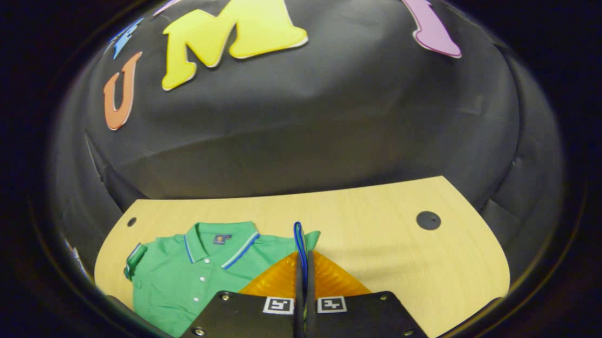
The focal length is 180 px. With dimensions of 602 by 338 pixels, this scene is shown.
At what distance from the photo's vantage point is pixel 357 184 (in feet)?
1.322

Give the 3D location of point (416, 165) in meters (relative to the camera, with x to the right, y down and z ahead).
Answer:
(0.282, -0.013, 0.354)

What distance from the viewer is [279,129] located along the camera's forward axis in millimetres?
329

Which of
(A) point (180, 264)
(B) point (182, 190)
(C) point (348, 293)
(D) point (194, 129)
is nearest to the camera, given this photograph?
(C) point (348, 293)

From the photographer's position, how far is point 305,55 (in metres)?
0.244

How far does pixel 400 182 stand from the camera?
381 mm

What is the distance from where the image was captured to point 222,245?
0.285 m

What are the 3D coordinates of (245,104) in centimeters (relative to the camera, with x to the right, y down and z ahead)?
(-10.8, -14.4, 30.2)

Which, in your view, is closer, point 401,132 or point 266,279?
point 266,279

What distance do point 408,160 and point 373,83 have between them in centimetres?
21.6

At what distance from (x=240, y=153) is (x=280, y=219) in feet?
0.606

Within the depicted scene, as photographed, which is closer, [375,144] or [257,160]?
[375,144]

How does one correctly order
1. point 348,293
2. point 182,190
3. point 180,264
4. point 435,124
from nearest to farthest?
point 348,293 → point 180,264 → point 435,124 → point 182,190

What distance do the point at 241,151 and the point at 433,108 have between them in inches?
17.17

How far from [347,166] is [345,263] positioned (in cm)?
23.1

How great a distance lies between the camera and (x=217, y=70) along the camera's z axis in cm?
26.7

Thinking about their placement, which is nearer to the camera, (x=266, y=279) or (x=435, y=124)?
(x=266, y=279)

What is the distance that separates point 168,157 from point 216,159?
170 millimetres

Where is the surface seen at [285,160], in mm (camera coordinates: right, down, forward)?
(-34, -21, 372)

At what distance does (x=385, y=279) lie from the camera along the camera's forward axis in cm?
17.8

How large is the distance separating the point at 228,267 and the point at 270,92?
365 mm

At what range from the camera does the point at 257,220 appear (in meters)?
0.349

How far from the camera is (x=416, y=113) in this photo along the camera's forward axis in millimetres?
279
